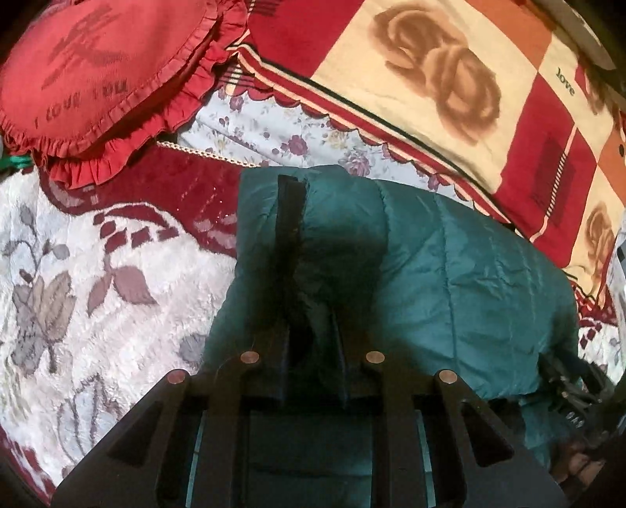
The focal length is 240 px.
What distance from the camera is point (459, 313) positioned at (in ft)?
0.398

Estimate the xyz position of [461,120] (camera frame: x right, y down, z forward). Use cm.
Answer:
(18.9, -16.9, 22.2)

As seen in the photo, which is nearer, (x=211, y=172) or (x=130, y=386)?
(x=130, y=386)

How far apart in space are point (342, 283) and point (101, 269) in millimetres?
214

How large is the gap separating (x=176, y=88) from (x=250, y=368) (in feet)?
1.036

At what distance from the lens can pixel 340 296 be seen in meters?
0.119

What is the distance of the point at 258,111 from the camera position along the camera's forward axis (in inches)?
9.57

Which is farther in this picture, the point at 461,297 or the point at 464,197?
the point at 464,197

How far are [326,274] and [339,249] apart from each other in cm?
1.6

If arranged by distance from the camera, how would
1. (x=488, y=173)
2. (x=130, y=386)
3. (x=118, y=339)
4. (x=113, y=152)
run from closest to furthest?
1. (x=130, y=386)
2. (x=118, y=339)
3. (x=113, y=152)
4. (x=488, y=173)

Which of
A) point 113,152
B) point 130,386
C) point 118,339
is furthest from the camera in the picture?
point 113,152

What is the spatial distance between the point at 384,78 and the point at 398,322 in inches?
10.35

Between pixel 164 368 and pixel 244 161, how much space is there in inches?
9.64

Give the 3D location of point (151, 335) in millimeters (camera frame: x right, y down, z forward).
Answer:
(-109, 55, 135)

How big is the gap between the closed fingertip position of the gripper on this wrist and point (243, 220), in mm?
75

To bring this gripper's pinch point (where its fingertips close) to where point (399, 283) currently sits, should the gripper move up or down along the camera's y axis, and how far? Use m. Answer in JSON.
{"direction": "up", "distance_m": 0.020}

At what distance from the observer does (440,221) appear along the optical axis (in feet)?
0.494

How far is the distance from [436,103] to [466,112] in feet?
0.151

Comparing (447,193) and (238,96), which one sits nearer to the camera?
(238,96)

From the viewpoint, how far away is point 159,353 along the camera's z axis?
12.6cm

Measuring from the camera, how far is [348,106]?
0.760 feet

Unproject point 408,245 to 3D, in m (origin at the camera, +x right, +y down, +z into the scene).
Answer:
(0.059, -0.006, 0.137)

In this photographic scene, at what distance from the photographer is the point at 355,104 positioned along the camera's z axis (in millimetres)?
229

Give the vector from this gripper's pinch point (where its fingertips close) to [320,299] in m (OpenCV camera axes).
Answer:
(0.005, -0.014, -0.017)

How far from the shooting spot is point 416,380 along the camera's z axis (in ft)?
0.216

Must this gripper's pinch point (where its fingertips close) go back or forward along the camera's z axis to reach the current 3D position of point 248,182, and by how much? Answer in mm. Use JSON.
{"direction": "forward", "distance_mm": 51}

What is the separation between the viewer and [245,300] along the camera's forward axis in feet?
0.386
